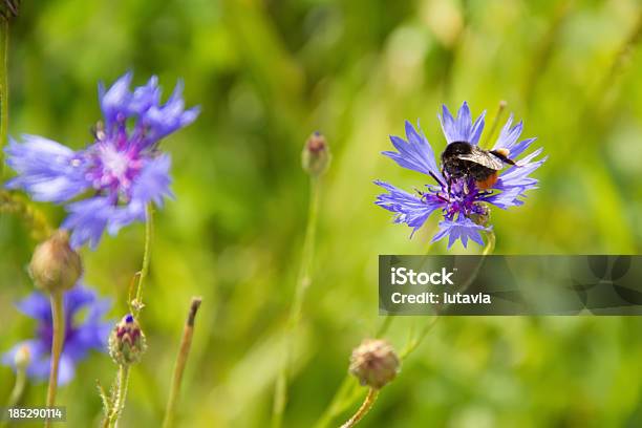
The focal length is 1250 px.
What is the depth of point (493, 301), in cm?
35.2
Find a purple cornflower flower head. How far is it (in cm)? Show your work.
Pixel: (105, 161)
Endpoints: (38, 200), (183, 104)
Size in pixels = sqrt((183 - 38)**2 + (200 - 104)**2) = 174 px
True size ~ 3.9 cm
Depth = focal length * true size / size in pixels = 1250 * 3.9 / 174 = 28.0 cm
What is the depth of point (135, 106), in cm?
28.4
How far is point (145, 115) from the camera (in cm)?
28.3
